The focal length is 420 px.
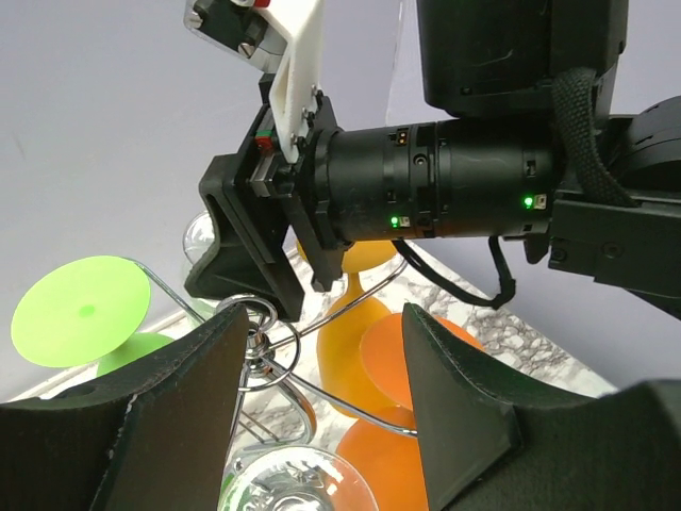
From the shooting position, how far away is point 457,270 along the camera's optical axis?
2.534ft

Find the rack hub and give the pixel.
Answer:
(255, 325)

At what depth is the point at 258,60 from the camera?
0.16 metres

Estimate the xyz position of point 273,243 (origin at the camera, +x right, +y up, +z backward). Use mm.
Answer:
(-33, 8, -195)

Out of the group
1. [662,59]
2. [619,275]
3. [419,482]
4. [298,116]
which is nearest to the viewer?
[619,275]

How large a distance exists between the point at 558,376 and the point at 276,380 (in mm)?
542

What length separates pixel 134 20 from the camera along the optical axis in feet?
1.29

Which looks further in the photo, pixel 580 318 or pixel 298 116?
pixel 580 318

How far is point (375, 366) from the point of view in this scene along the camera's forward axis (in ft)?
0.74

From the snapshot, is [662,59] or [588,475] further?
[662,59]

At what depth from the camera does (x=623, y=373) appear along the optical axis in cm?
63.1

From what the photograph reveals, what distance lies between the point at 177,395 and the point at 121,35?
43.2cm

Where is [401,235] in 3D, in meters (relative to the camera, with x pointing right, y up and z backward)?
(0.028, 0.012, -0.202)

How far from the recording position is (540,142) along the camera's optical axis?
16.8 centimetres

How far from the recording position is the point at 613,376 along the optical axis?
2.095 feet

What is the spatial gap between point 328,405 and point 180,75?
0.45 m

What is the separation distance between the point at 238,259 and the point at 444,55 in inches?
5.46

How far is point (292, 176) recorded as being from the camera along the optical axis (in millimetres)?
176
